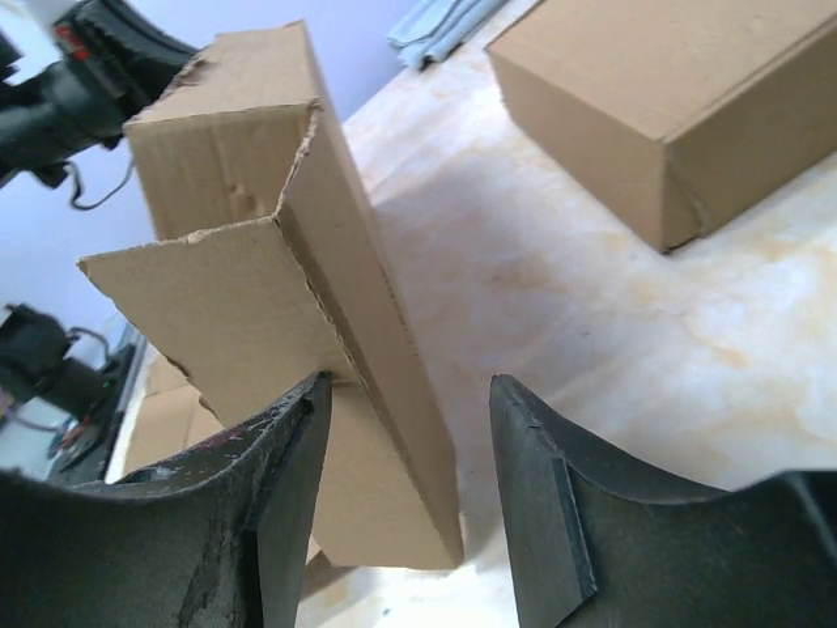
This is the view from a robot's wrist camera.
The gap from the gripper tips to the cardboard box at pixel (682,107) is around 7 inches.
